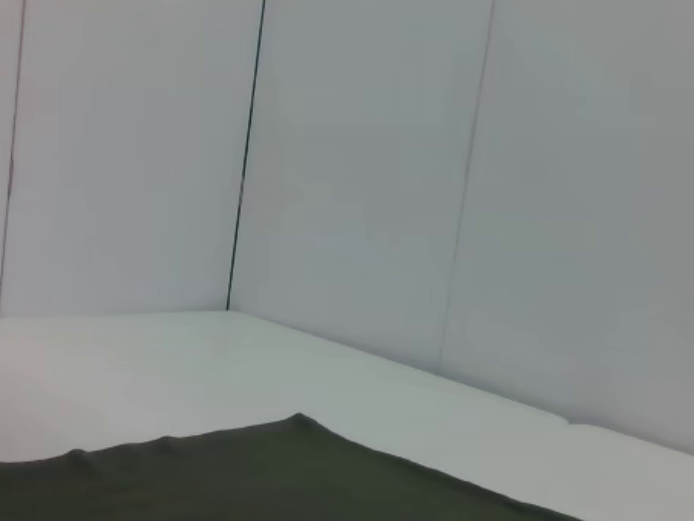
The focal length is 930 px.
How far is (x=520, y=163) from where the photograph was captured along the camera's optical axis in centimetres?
110.3

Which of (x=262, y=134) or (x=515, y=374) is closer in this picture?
(x=515, y=374)

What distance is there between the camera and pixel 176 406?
0.861 meters

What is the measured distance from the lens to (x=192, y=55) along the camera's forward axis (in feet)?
4.130

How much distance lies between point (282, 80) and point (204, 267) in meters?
0.292

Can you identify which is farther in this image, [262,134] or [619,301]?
[262,134]

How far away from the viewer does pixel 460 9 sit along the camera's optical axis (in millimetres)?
1158

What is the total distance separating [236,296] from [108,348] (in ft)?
1.241

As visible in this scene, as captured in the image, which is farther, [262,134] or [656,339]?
[262,134]

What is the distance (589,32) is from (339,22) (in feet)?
1.194

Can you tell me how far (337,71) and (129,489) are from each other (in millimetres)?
771

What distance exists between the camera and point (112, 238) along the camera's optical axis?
1.201m

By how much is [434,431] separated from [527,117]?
0.400m

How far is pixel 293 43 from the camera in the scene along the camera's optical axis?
1.325 m

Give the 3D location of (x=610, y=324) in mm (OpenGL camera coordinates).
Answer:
(284, -69, -1032)

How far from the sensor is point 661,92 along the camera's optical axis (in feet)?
3.269

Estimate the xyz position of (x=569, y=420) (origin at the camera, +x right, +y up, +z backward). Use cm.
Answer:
(24.6, -17.8, -105.8)

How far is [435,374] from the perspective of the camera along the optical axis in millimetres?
1175

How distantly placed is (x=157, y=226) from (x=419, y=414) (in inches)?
19.10

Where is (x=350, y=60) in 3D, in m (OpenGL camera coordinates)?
(0.004, 0.270, -1.264)

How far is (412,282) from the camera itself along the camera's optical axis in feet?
3.953
